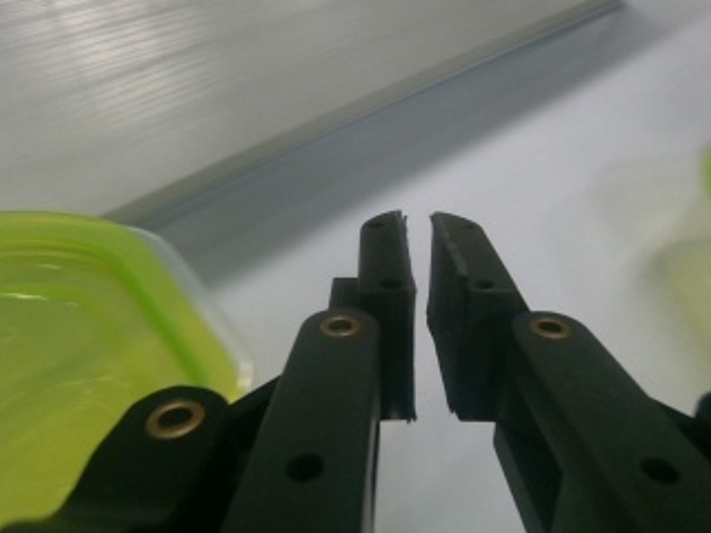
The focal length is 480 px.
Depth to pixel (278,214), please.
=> 20.0 centimeters
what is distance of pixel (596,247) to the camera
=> 20.8 centimeters
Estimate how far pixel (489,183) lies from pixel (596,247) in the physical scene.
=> 5.5 centimeters
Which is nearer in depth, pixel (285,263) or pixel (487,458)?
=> pixel (487,458)
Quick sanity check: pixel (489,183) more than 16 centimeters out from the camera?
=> yes
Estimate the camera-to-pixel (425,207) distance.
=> 21.0 centimeters
